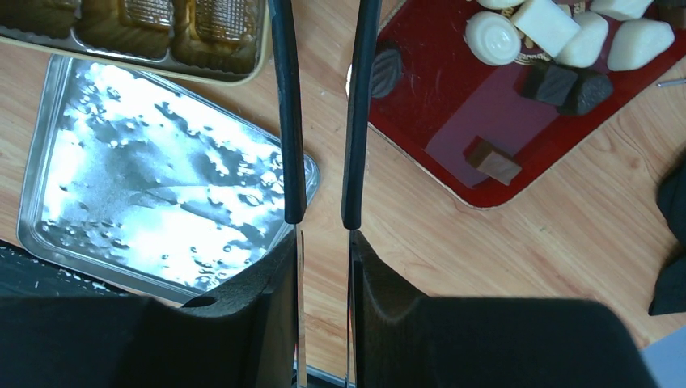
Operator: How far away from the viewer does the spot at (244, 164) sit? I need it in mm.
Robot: Roughly 261 millimeters.
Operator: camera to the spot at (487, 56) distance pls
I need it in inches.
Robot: Roughly 8.7 inches.
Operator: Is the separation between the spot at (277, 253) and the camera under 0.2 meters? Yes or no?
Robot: Yes.
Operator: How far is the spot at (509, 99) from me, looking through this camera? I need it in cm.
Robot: Roughly 25.0 centimeters.
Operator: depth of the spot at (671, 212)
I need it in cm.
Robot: Roughly 30.4 centimeters.
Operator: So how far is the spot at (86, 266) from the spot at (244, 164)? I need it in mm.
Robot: Roughly 175 millimeters.
